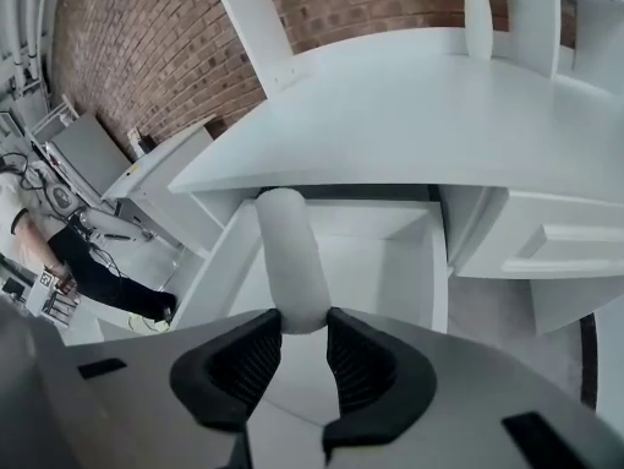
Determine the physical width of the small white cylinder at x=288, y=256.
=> about 1.3 in
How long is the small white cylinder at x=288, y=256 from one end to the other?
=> about 3.6 in
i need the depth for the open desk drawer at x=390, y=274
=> about 9.9 in
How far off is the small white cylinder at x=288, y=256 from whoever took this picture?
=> about 4.2 in
